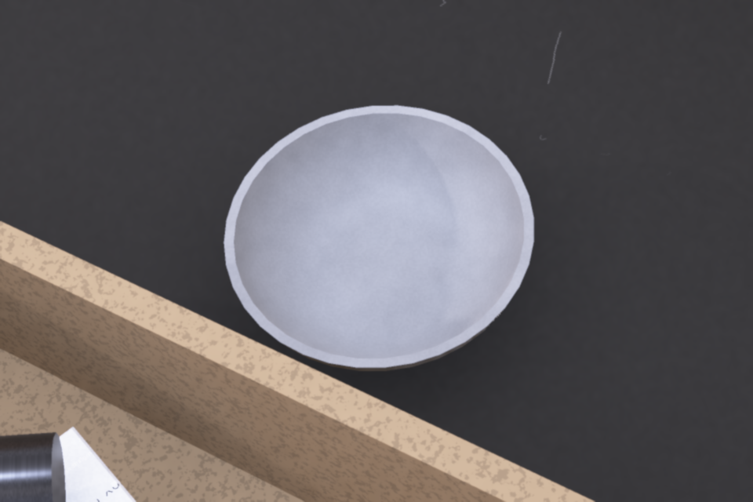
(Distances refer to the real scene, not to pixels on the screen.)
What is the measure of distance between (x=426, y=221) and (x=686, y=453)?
112 millimetres

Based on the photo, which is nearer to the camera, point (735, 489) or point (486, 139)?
point (735, 489)

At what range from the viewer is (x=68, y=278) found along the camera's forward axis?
459mm

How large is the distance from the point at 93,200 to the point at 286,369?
0.499ft

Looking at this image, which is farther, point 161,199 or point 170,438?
point 161,199

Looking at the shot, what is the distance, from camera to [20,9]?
2.006 ft

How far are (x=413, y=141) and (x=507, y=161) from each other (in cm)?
3.5

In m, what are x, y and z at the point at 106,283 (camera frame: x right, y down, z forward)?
(-0.073, 0.009, 0.457)

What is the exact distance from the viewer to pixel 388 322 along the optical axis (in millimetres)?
525

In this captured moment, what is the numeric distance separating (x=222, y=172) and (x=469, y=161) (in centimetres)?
8.6

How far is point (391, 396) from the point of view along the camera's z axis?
1.691 feet

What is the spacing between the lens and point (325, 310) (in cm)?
52.9

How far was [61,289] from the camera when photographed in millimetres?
458

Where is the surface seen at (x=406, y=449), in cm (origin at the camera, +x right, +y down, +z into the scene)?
(0.8, 5.0, 42.3)

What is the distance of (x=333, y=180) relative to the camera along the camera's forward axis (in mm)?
547

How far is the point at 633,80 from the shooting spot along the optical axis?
571 millimetres

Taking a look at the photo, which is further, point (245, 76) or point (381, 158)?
point (245, 76)

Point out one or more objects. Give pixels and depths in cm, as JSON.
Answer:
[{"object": "bowl", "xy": [379, 238], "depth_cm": 54.1}]
